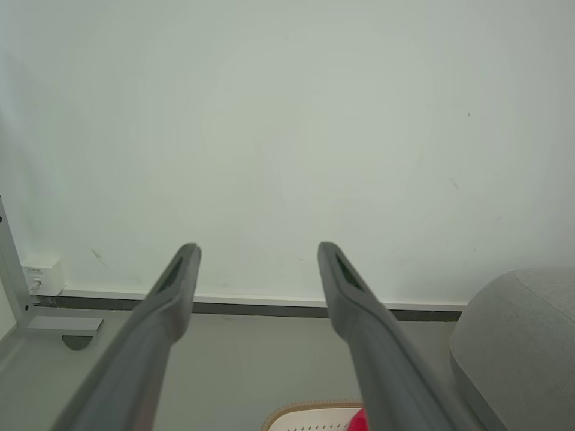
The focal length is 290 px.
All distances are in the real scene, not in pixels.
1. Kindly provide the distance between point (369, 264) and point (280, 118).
0.457 m
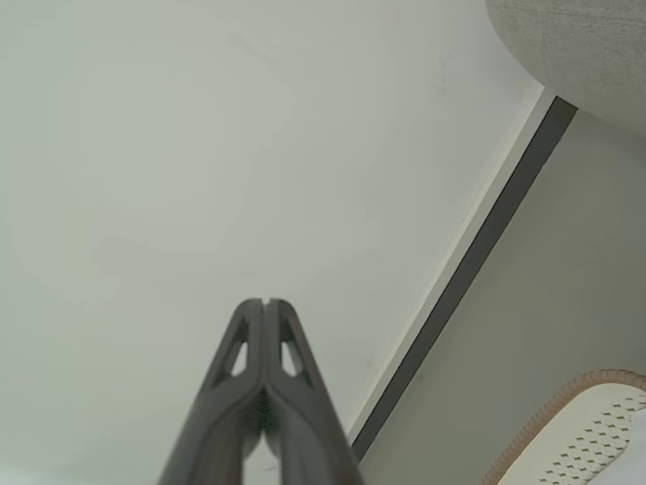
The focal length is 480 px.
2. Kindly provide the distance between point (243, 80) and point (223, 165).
0.116 m
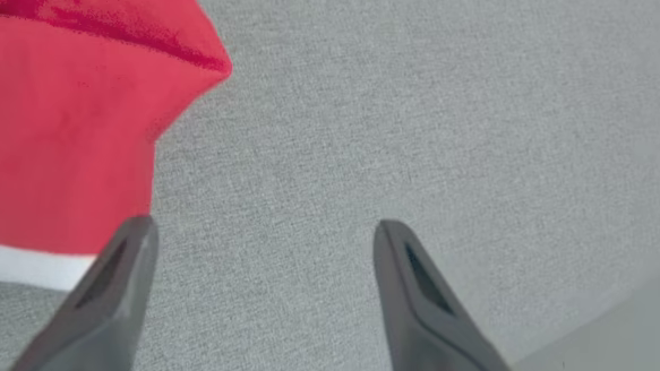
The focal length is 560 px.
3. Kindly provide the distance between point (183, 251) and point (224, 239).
0.019 m
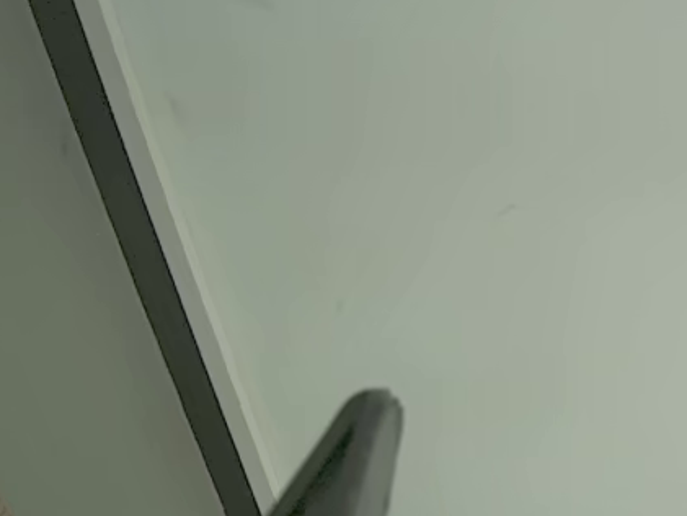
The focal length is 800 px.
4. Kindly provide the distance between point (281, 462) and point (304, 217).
0.281 m
